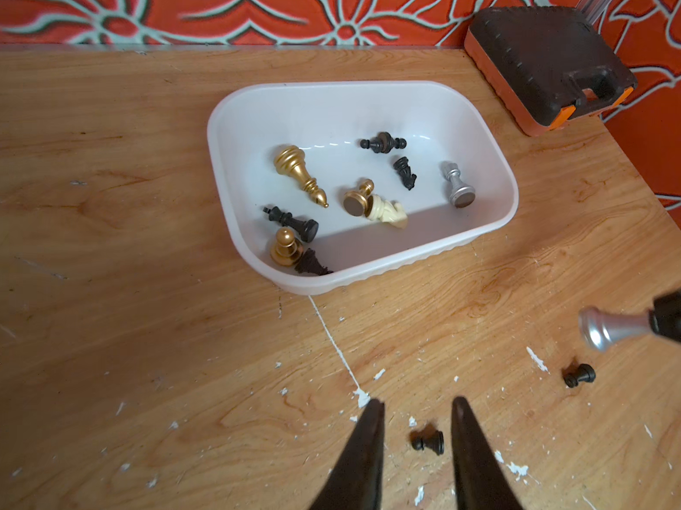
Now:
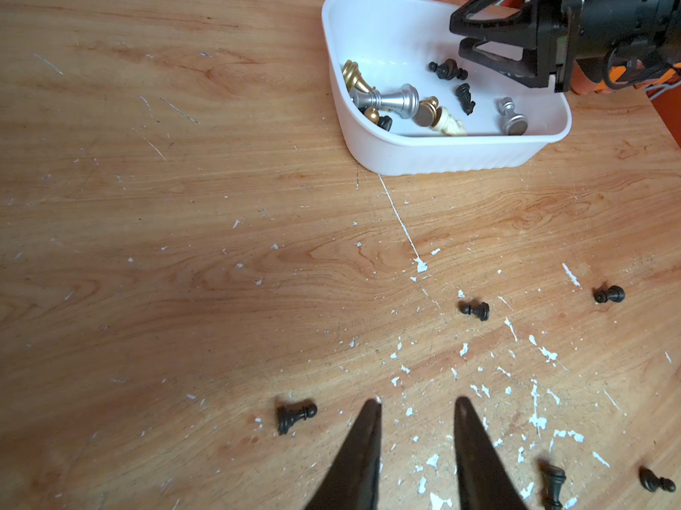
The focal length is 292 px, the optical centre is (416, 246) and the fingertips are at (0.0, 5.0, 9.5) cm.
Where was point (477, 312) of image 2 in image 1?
[432, 446]
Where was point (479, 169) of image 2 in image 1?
[426, 258]
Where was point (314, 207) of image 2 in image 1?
[225, 356]
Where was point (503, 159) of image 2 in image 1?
[449, 246]
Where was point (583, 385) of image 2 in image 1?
[559, 497]
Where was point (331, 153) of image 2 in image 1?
[246, 276]
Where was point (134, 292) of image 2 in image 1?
out of view
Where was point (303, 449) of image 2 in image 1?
out of view
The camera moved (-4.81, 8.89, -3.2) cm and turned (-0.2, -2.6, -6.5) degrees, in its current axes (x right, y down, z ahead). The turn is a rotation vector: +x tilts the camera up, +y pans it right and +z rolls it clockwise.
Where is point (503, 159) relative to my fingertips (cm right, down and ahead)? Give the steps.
Match in image 1: (449, 246)
Lens distortion: small
Without the rotation = (449, 246) rotated by (0.2, 2.6, 6.5) degrees = (462, 249)
Parallax in y = 249 − 159 = 90 px
Pixels from centre = 249 − 246 = 3 px
Depth = (focal length × move down − pixels from centre × move ahead) ÷ parallax = (292 × 8.89 − 3 × (-3.2)) ÷ 90 = (2595.88 − (-9.6)) ÷ 90 = 2605.48 ÷ 90 = 28.9 cm
Right of the camera ≈ 8.6 cm
Down from the camera ≈ -8.2 cm
From the fingertips = (right, down, depth) − fingertips = (8.6, -8.2, 28.9) − (0.0, 5.0, 9.5) = (8.6, -13.2, 19.4) cm
Between the fingers? no
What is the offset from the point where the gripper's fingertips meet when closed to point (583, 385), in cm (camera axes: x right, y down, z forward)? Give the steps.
Match in image 1: (559, 497)
Lens distortion: small
Without the rotation = (559, 497) rotated by (0.2, 2.6, 6.5) degrees = (545, 516)
Parallax in y = 516 − 385 = 131 px
Pixels from centre = 516 − 246 = 270 px
Depth = (focal length × move down − pixels from centre × move ahead) ÷ parallax = (292 × 8.89 − 270 × (-3.2)) ÷ 131 = (2595.88 − (-864)) ÷ 131 = 3459.88 ÷ 131 = 26.4 cm
Right of the camera ≈ 15.1 cm
Down from the camera ≈ 11.7 cm
From the fingertips = (right, down, depth) − fingertips = (15.1, 11.7, 26.4) − (0.0, 5.0, 9.5) = (15.1, 6.7, 16.9) cm
Between the fingers? no
